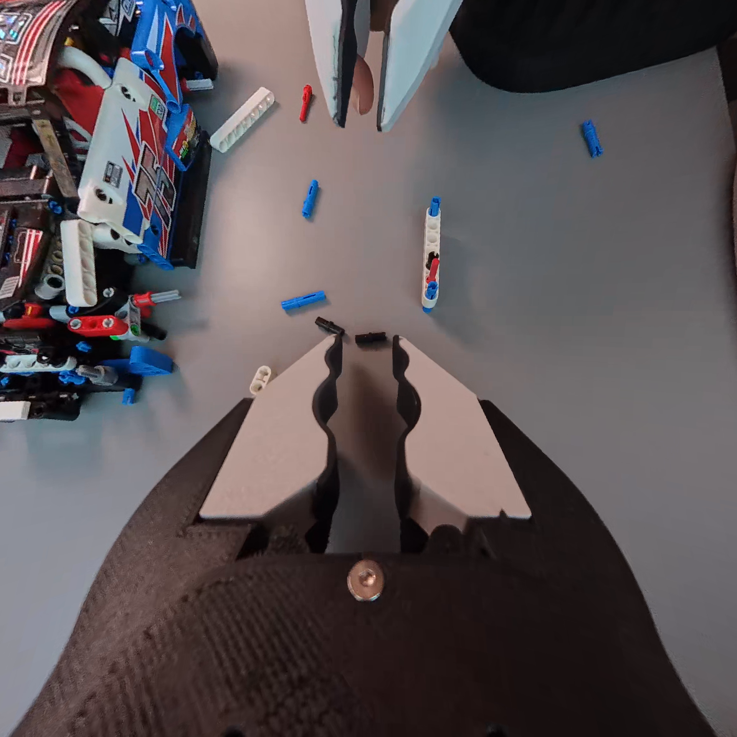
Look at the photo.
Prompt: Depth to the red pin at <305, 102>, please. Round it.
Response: 0.21 m

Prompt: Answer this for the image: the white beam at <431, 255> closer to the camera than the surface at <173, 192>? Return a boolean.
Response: true

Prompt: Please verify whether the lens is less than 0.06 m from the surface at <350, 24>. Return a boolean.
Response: false

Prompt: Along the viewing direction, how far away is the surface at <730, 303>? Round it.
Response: 0.16 m

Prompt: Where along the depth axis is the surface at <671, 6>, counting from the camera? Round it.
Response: 0.18 m

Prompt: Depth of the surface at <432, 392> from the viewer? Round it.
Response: 0.10 m

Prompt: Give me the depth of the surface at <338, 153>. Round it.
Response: 0.20 m

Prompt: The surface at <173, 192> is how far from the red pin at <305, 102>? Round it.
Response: 0.11 m

